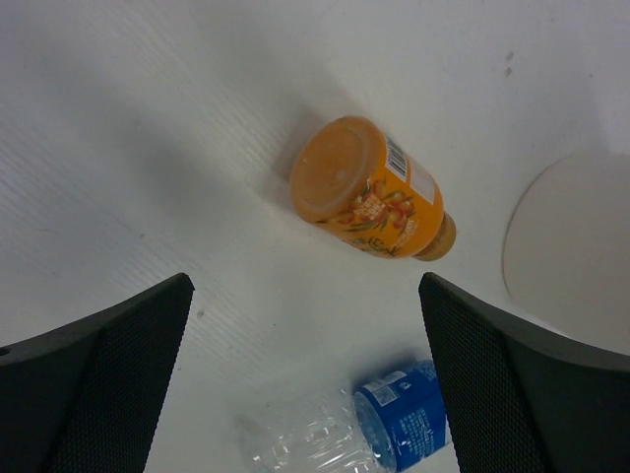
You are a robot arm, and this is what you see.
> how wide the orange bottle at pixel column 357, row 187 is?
About 6 cm.
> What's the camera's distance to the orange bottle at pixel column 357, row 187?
About 18 cm.
